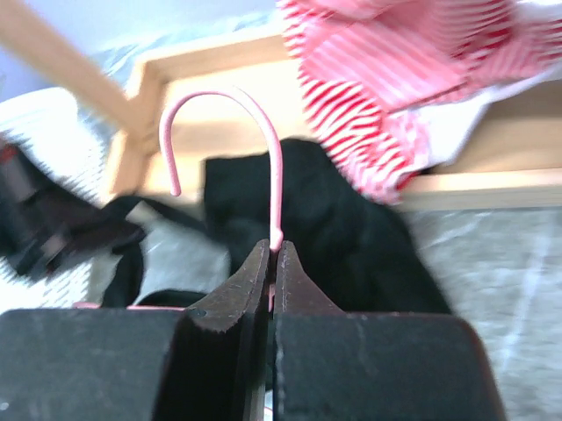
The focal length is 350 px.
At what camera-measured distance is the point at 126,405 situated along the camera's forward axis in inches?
1.13

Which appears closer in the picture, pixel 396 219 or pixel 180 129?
pixel 396 219

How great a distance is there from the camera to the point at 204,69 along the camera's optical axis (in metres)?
0.492

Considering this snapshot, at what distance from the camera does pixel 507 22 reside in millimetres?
211

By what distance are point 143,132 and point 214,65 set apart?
0.449 ft

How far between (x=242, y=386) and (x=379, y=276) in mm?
263

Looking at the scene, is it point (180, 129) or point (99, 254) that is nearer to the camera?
point (99, 254)

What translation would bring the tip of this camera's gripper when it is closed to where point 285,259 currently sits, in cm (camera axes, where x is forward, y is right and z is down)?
(-2.9, 0.5, -0.1)

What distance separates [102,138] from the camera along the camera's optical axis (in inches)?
20.92

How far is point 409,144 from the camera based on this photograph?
0.948 feet

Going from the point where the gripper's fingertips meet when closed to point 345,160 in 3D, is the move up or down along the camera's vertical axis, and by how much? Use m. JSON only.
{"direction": "up", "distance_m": 0.060}

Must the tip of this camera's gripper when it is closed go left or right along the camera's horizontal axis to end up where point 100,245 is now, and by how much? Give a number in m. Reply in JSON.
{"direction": "left", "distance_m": 0.144}

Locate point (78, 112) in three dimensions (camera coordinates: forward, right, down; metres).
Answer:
(0.517, -0.317, -0.146)

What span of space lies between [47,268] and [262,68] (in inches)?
14.06

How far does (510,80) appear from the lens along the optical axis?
0.236 m

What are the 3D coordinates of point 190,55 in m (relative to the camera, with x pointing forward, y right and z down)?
(0.470, -0.133, -0.210)

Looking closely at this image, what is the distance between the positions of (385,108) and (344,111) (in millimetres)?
36

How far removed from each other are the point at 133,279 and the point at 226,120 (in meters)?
0.242

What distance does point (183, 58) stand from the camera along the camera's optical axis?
47.6cm

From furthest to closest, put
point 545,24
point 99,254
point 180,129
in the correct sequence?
point 180,129, point 99,254, point 545,24

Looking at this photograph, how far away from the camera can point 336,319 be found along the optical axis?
0.110ft

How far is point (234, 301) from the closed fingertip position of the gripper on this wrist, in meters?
0.065

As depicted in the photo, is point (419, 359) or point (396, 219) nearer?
point (419, 359)

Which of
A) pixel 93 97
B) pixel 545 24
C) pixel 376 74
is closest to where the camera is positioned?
pixel 545 24

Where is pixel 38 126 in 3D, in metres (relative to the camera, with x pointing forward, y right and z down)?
(0.520, -0.381, -0.125)

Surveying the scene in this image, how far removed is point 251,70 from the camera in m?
0.478

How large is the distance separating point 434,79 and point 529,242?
0.563 feet
